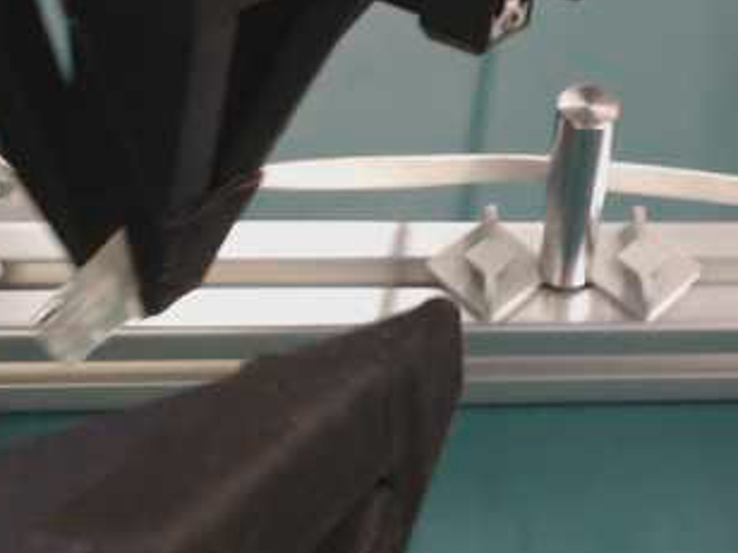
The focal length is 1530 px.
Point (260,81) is 12.6 cm above the tabletop.
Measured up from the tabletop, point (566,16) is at 0.0 cm.
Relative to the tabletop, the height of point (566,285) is 3.3 cm.
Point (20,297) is 2.7 cm above the tabletop.
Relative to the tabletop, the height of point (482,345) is 2.5 cm.
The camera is 29.2 cm above the tabletop.
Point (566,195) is 6.1 cm above the tabletop.
